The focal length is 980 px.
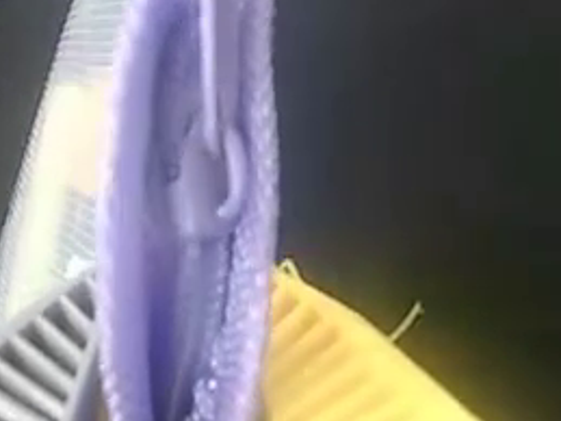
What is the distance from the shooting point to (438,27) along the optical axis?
33.2 centimetres

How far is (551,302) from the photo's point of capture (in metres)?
0.260

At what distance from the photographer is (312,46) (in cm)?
34.4

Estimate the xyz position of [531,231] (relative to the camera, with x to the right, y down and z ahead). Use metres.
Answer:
(0.069, 0.005, 0.274)

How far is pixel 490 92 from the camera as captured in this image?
0.307 m

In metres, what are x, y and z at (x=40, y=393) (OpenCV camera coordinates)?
(-0.024, 0.018, 0.100)

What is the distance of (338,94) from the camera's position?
1.070 ft

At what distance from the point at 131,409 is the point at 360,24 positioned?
10.07 inches

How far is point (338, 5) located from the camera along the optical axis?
13.92 inches

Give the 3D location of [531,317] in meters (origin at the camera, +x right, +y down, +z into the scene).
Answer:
(0.065, 0.027, 0.259)

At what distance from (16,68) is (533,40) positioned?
202mm

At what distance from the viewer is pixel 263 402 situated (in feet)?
0.347

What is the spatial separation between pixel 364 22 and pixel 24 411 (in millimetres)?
266

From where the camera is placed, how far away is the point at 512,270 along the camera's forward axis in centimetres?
26.9

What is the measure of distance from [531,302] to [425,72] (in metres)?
0.092

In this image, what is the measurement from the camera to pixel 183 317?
0.364 ft
